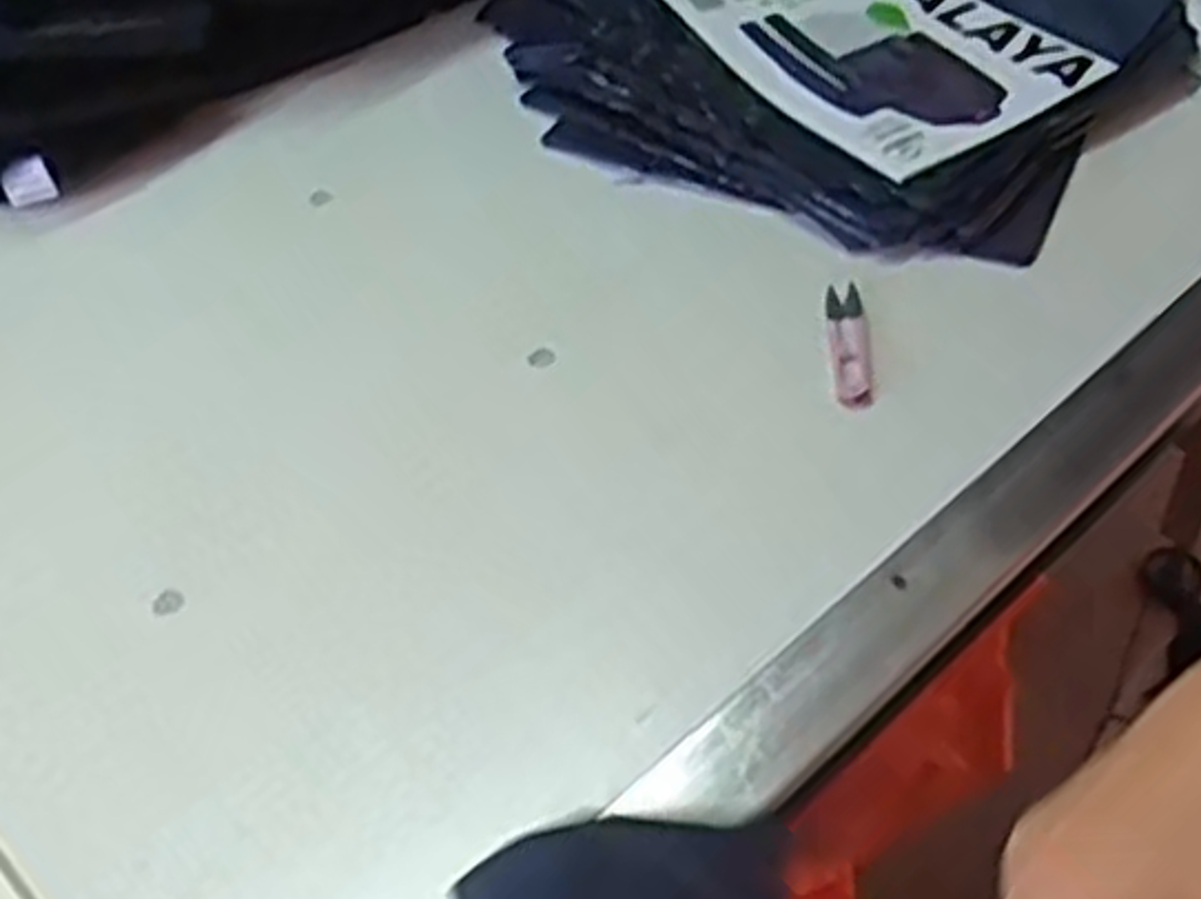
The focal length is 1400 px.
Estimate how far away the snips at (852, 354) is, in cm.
82.7
